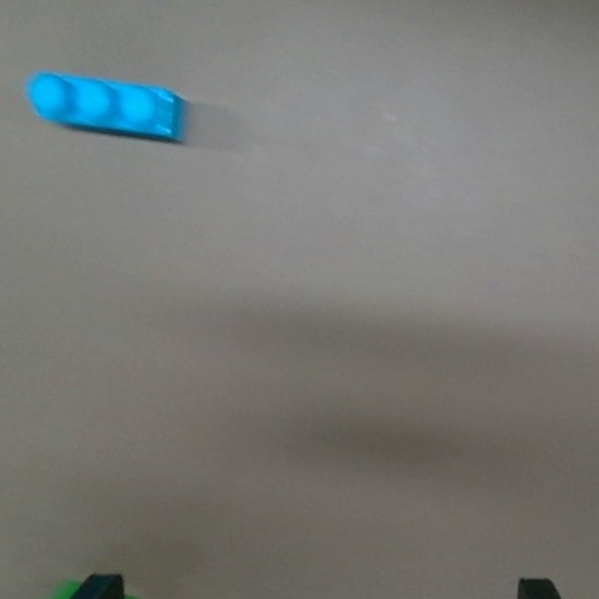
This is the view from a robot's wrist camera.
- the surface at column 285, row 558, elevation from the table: 0.000 metres
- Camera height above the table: 0.523 metres
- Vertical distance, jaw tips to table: 0.375 metres
